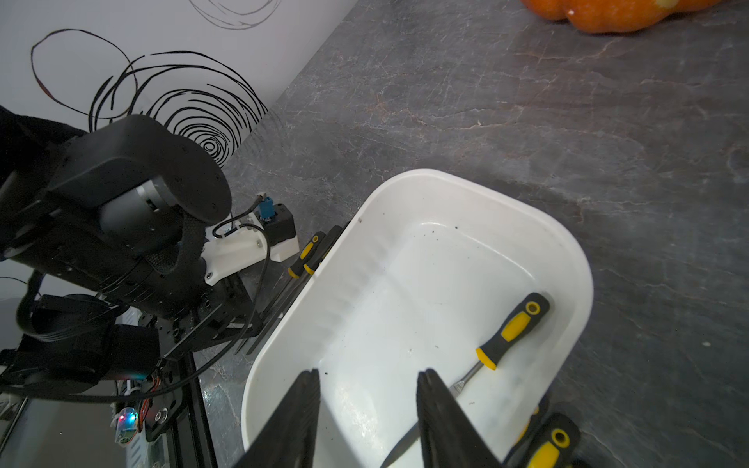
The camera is 0.235 meters above the tabletop.
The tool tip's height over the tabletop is 0.139 meters.
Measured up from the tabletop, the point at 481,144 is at 0.000 meters.
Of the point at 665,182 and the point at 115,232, the point at 665,182 is lower.
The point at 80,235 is 0.189 meters above the tabletop.
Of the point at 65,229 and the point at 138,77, the point at 138,77 is lower.
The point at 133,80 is 0.165 meters above the tabletop.
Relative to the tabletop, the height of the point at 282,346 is 0.055 meters.
